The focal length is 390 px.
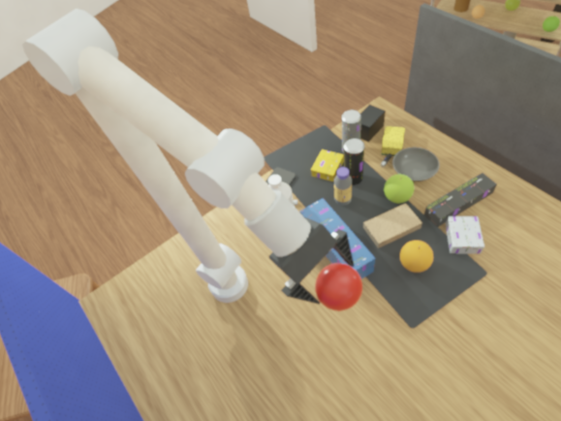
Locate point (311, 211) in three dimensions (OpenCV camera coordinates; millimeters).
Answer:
(80, 5, 980)

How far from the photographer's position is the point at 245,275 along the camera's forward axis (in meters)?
0.94

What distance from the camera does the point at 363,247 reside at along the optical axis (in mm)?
896

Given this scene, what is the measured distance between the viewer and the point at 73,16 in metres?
0.49

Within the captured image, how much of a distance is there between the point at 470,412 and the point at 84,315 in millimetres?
892

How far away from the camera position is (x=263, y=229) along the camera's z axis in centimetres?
51.8

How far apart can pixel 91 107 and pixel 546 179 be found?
4.078 ft

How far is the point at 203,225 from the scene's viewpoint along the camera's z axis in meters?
0.77

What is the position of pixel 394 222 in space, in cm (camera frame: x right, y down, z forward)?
(29.4, 3.2, 97.7)

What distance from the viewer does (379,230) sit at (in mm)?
970

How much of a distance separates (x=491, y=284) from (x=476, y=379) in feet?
0.75

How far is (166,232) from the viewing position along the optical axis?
2.05 m

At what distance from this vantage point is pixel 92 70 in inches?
19.13

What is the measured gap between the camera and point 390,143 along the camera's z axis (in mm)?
1133

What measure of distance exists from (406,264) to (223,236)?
19.08 inches

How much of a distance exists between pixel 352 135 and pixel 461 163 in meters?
0.33

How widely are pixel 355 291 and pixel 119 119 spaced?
1.367 feet

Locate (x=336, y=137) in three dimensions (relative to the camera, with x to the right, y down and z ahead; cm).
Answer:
(17.9, -22.9, 122.6)
